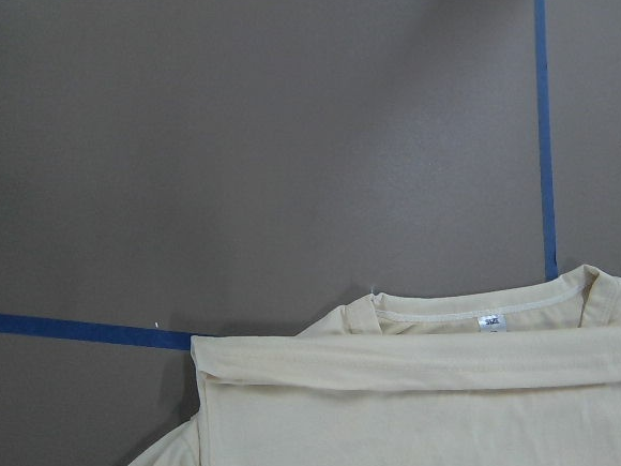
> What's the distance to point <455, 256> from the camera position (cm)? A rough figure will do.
34 cm
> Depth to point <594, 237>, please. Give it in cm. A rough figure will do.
36 cm
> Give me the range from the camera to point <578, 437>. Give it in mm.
317 mm
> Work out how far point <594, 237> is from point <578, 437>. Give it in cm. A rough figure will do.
14 cm
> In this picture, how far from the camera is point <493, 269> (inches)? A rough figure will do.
13 in
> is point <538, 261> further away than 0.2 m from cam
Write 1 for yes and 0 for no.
1
